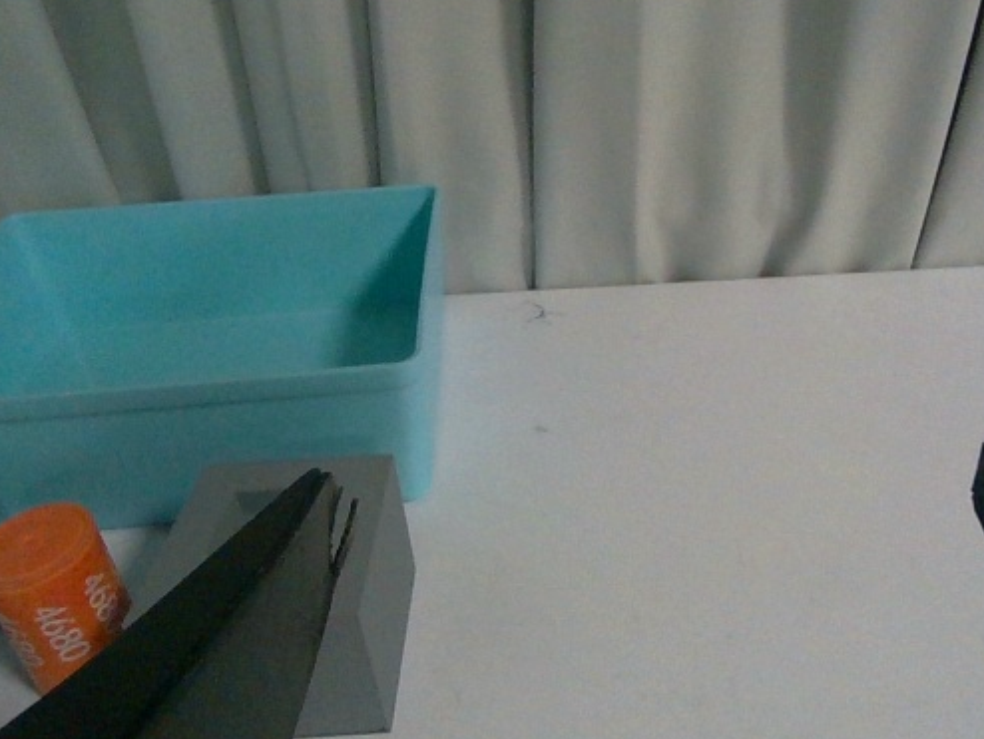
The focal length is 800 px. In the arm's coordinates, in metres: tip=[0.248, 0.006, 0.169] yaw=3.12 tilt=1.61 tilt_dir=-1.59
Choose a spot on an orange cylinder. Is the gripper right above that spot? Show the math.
Orange cylinder: at (44, 572)
Going straight down, the gripper lands: below the image
Error right in the image ≈ -0.228 m
Error up in the image ≈ 0.155 m
Image right, in the arm's axes = (cos(yaw), sin(yaw)) = (cos(3.12), sin(3.12)) = (-1.000, 0.022)
Image up, in the arm's axes = (-sin(yaw), cos(yaw)) = (-0.022, -1.000)
Move = error right × image right + error up × image up = -0.228 × (-1.000, 0.022) + 0.155 × (-0.022, -1.000) = (0.225, -0.160) m
Goal = tip + move = (0.248, 0.006) + (0.225, -0.160) = (0.473, -0.154) m
Distance to move = √(0.225² + (-0.160)²) = 0.276 m
Lined up (within 0.02 m)? 0.276 ≥ 0.02, so no
